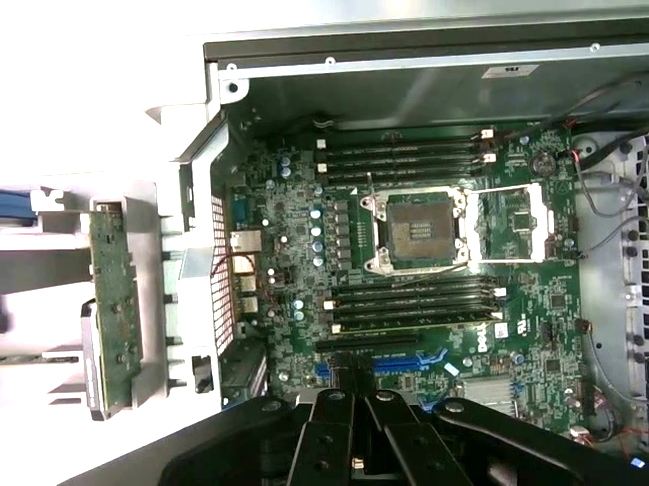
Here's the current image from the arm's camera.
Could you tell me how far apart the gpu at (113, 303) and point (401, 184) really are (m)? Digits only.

0.254

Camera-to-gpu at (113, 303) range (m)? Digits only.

0.305

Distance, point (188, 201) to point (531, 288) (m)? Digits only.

0.302

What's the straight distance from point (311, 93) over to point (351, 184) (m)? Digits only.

0.107

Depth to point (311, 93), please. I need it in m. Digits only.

0.259

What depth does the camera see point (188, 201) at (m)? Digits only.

0.217

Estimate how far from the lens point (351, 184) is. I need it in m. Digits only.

0.351

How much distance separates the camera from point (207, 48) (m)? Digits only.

0.198

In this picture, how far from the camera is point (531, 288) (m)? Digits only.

0.357

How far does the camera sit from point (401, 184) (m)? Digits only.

0.351

